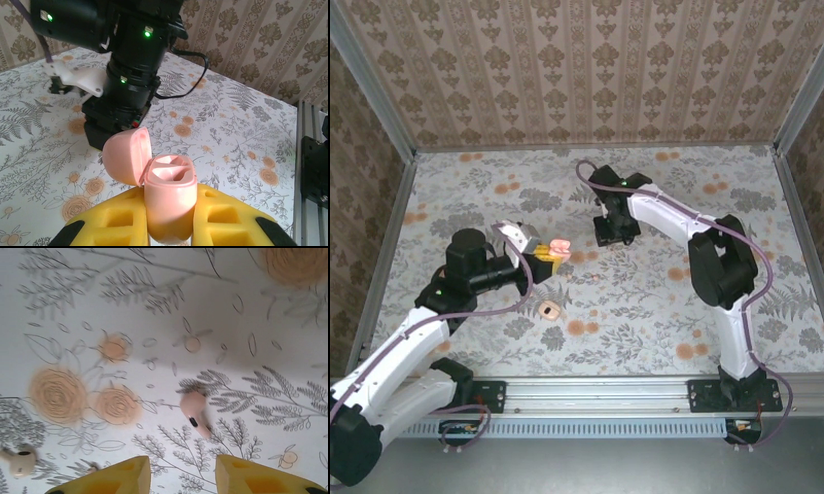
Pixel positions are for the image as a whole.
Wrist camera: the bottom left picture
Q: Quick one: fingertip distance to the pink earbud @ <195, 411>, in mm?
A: About 49 millimetres.
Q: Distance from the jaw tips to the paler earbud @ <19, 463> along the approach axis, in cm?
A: Still 4.6 centimetres.
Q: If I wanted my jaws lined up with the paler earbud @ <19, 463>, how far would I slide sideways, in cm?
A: Best guess: 11.5 centimetres left.
